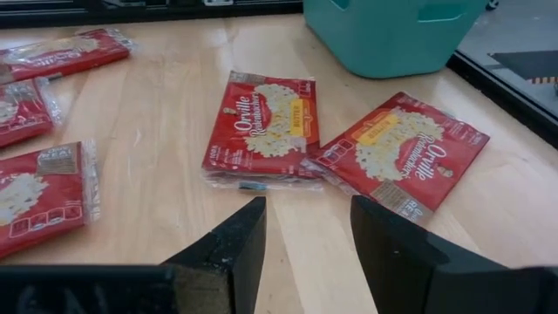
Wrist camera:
The TCP must translate sideways to align with the red popcorn bag seen at (398, 160), by 4 inches to the right.
